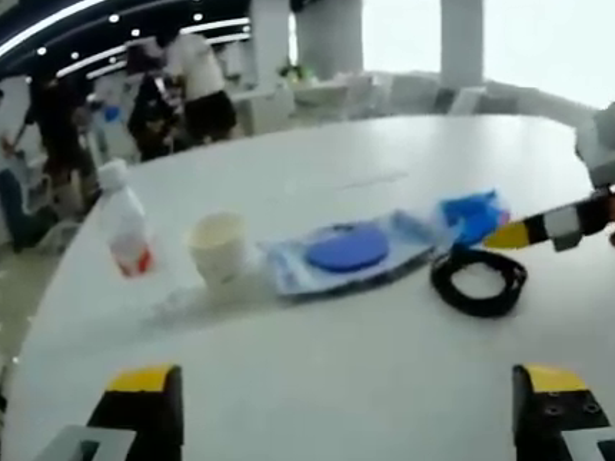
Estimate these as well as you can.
Q1. Between the spot at (x=424, y=32) and the spot at (x=259, y=420), what's closest to the camera?
A. the spot at (x=259, y=420) B. the spot at (x=424, y=32)
A1. A

Q2. How far into the scene is the spot at (x=497, y=186), counting from the camera?
A. 20.9 in B. 10.1 in C. 43.4 in
A2. A

Q3. Can you tell how far the spot at (x=286, y=275) is from the camera?
A. 13.1 in B. 6.7 in C. 9.3 in D. 18.3 in
A3. A

Q4. Give me the direct distance from the spot at (x=497, y=186) to the spot at (x=398, y=113).
A. 150.9 in B. 78.3 in
A4. B

Q5. Depth comparison between the spot at (x=398, y=113) and the spot at (x=328, y=448): which is farther?
A. the spot at (x=328, y=448) B. the spot at (x=398, y=113)
A5. B

Q6. Camera-to-spot at (x=329, y=2) range?
A. 176.8 in B. 99.9 in
A6. A

